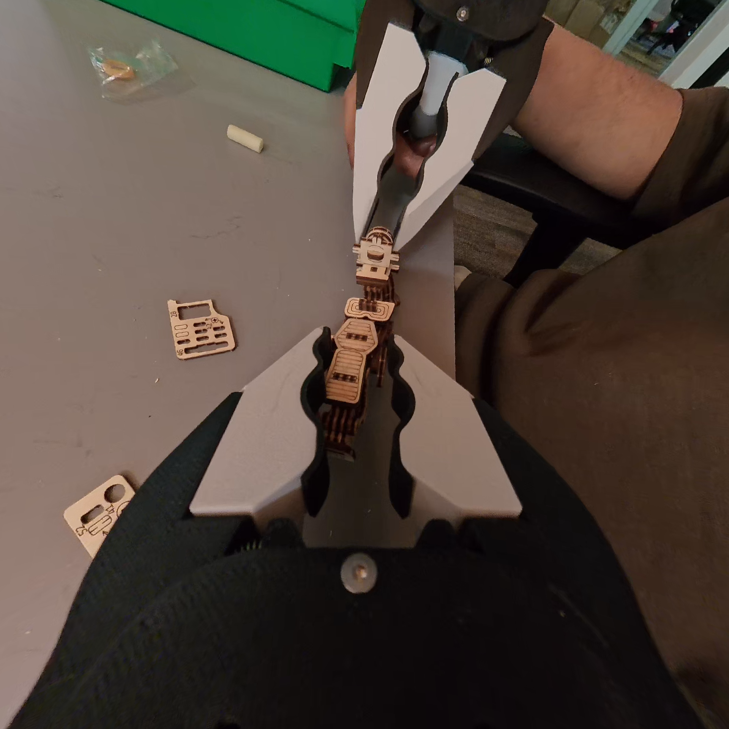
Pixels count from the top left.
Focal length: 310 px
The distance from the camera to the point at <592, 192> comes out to 0.299m.
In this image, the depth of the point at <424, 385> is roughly 0.099m.
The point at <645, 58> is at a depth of 3.259m.
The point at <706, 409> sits 0.150m from the camera.
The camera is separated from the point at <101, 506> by 0.126m.
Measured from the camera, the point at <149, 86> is 0.239m away.
